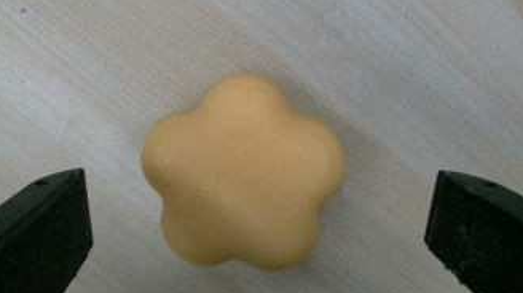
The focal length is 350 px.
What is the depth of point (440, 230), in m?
0.084
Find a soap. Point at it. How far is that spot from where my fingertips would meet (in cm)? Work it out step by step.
Where the fingertips would meet: at (254, 179), depth ≈ 11.2 cm
Soap: at (244, 174), depth ≈ 10.6 cm
Ahead = object depth - fingertip depth = 10.6 - 11.2 = -0.6 cm
Right of the fingertips ≈ -0.4 cm
Down from the fingertips ≈ -0.2 cm
Distance = sqrt(ahead^2 + right^2 + down^2) = sqrt((-0.6)^2 + (-0.4)^2 + (-0.2)^2) = 0.7 cm
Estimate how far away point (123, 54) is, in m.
0.134
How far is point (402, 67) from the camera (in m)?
0.128
